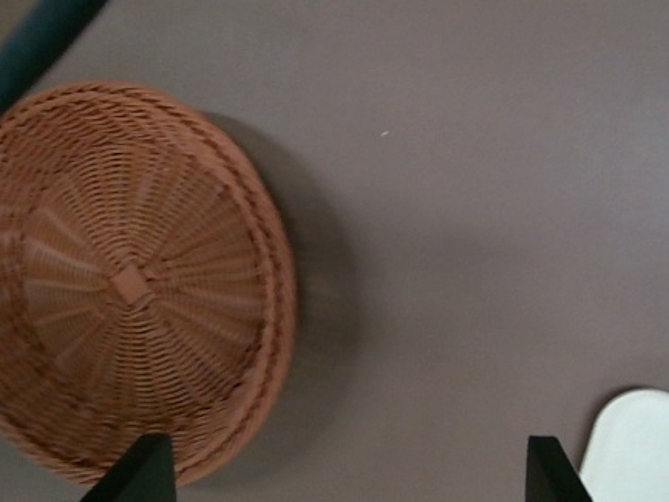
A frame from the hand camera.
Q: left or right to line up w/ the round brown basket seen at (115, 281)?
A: Left
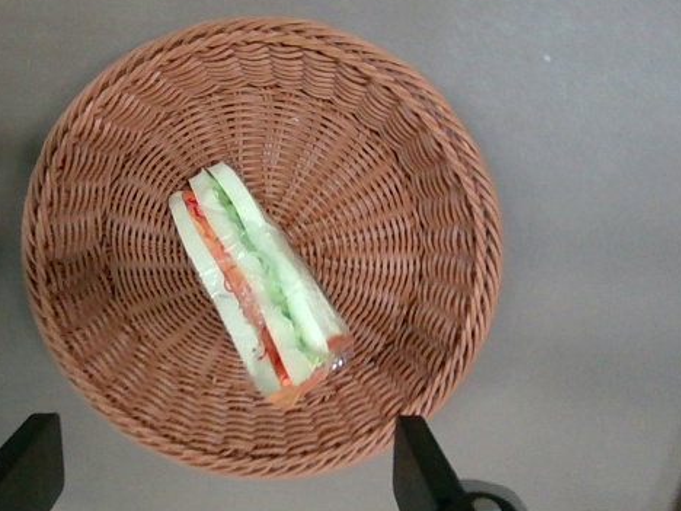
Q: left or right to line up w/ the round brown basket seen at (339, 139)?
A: Right
